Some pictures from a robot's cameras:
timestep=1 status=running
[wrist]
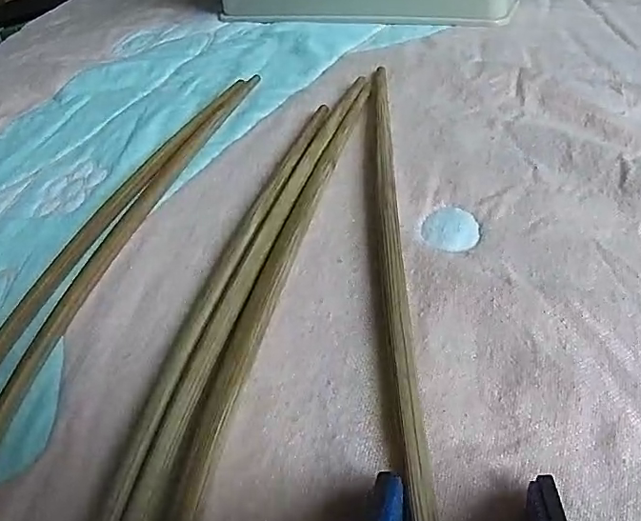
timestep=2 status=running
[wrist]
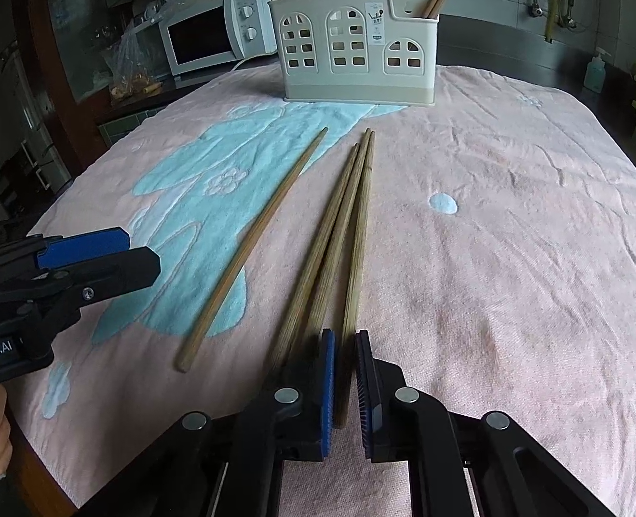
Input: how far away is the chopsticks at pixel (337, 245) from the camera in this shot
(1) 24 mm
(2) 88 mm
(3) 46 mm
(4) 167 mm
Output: (4) 167 mm
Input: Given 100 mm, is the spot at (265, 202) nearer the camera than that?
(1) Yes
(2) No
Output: (2) No
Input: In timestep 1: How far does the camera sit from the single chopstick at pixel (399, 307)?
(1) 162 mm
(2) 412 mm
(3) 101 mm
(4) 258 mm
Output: (1) 162 mm
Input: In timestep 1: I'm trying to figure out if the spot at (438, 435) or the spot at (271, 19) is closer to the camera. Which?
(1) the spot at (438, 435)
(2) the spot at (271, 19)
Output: (1) the spot at (438, 435)
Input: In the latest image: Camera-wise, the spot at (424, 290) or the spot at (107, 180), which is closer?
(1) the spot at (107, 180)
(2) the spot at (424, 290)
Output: (2) the spot at (424, 290)
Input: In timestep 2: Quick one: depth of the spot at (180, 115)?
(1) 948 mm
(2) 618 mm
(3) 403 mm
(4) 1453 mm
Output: (3) 403 mm
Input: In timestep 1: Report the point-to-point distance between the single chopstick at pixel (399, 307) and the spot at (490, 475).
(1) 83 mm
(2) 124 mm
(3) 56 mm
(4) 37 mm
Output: (3) 56 mm
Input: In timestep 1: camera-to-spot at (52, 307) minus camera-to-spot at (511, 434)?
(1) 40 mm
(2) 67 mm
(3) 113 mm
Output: (2) 67 mm
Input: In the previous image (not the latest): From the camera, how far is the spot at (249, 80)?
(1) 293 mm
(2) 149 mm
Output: (1) 293 mm
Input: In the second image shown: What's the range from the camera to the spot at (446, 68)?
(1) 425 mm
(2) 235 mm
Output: (1) 425 mm
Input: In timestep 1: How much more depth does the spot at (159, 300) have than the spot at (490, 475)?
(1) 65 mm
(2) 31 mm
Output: (1) 65 mm
